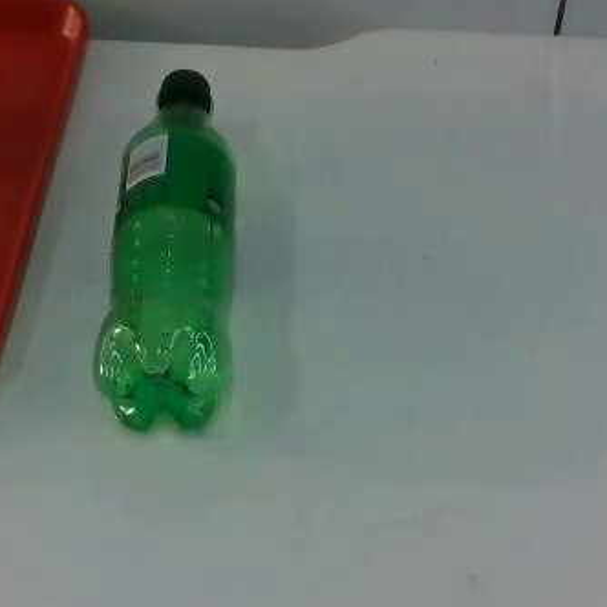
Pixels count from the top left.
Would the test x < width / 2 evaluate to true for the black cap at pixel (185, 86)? Yes
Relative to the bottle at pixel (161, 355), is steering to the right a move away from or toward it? Away from
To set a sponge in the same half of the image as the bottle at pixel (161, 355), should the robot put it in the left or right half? Left
